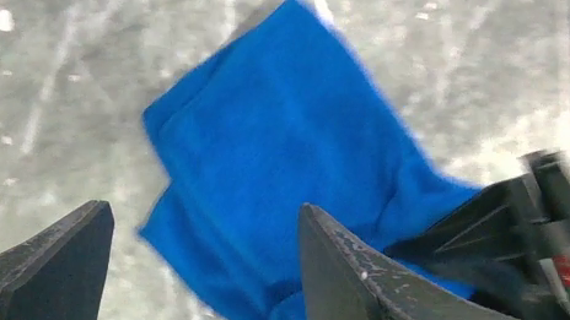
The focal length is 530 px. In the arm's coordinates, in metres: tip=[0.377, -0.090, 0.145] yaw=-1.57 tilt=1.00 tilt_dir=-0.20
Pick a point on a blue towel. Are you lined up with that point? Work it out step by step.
Blue towel: pixel (278, 134)
Going straight down, the gripper lands at: (137, 202)
Offset right in the image ≈ 0.078 m
Offset up in the image ≈ 0.040 m
Image right, in the arm's axes = (cos(yaw), sin(yaw)) = (cos(-1.57), sin(-1.57)) = (0.001, -1.000)
Image up, in the arm's axes = (-sin(yaw), cos(yaw)) = (1.000, 0.001)
Move = offset right × image right + offset up × image up = 0.078 × (0.001, -1.000) + 0.040 × (1.000, 0.001) = (0.040, -0.078) m
Goal = tip + move = (0.377, -0.090) + (0.040, -0.078) = (0.417, -0.168) m
Length of the move = √(0.040² + (-0.078)²) = 0.088 m
Lined up (within 0.02 m)? 0.088 ≥ 0.02, so no
